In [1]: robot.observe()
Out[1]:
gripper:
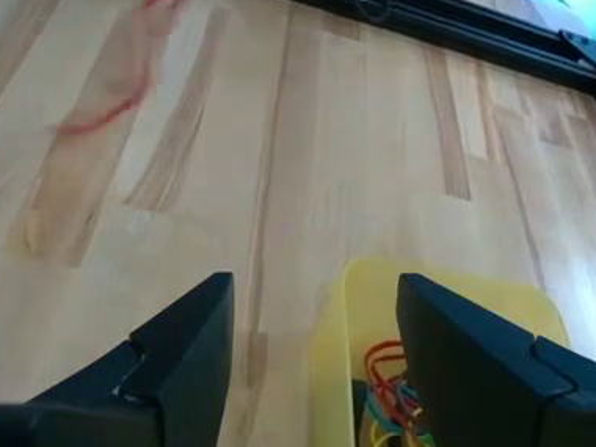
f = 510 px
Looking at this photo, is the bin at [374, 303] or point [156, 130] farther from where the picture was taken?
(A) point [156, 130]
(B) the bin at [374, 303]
(A)
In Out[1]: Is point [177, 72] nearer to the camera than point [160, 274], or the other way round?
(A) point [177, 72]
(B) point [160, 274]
(B)
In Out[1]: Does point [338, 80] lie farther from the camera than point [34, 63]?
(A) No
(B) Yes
(B)
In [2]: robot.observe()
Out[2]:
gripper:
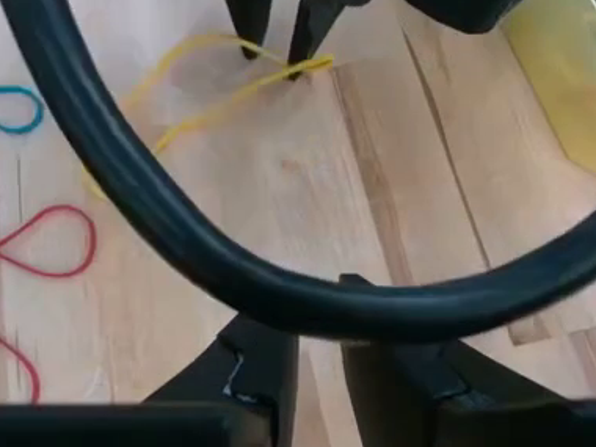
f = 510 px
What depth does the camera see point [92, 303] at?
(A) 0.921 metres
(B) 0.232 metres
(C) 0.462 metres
(B)
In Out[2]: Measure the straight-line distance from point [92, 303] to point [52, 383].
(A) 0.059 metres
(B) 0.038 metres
(B)
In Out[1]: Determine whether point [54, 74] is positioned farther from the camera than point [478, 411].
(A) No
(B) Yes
(B)
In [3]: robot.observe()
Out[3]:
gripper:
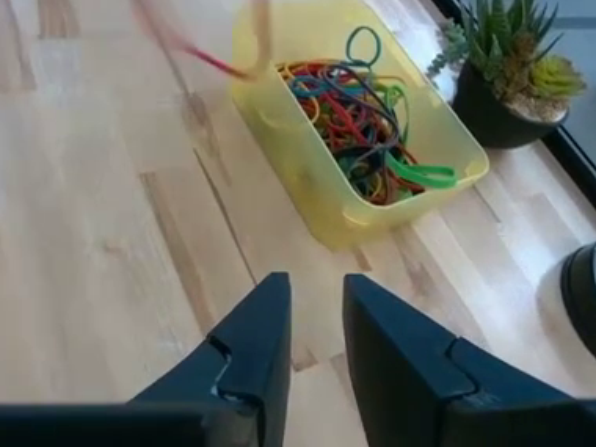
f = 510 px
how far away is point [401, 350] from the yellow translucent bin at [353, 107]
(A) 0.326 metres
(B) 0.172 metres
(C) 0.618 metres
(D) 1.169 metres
(A)
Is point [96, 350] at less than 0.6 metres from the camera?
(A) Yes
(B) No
(A)
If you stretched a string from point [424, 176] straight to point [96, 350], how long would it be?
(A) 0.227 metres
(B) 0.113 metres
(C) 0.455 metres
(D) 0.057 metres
(A)
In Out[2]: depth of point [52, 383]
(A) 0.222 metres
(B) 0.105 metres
(A)
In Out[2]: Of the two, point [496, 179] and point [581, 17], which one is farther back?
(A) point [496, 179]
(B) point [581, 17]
(A)
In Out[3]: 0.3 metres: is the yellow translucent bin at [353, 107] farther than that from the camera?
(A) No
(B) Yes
(B)
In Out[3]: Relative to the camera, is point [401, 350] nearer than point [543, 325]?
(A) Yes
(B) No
(A)
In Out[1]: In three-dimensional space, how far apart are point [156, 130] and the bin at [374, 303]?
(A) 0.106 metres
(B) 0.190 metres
(B)
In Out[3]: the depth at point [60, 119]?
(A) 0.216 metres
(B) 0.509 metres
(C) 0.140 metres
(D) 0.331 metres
(D)
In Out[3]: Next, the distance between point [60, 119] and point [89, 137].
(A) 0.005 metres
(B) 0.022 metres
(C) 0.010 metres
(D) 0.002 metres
(B)
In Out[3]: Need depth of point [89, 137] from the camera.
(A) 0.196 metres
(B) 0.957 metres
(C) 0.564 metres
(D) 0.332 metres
(D)
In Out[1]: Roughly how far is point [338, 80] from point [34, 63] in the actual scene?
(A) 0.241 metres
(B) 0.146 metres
(A)
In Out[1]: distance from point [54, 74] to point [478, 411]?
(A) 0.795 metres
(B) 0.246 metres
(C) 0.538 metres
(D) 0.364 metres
(D)
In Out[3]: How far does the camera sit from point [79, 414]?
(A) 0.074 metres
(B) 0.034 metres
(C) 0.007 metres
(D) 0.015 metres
(B)
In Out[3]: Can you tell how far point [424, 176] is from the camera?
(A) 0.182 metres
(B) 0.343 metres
(B)
